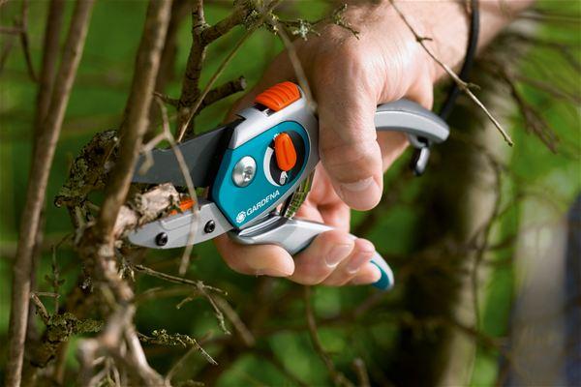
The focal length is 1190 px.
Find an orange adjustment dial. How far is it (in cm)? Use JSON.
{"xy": [279, 96], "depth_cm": 72.4}
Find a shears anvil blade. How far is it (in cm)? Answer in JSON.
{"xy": [182, 228], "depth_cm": 66.4}
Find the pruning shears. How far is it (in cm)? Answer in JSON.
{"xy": [265, 174], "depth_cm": 72.9}
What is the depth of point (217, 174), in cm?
70.1
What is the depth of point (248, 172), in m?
0.71
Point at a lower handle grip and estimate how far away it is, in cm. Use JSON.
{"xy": [299, 240], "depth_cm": 79.9}
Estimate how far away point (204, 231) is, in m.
0.70
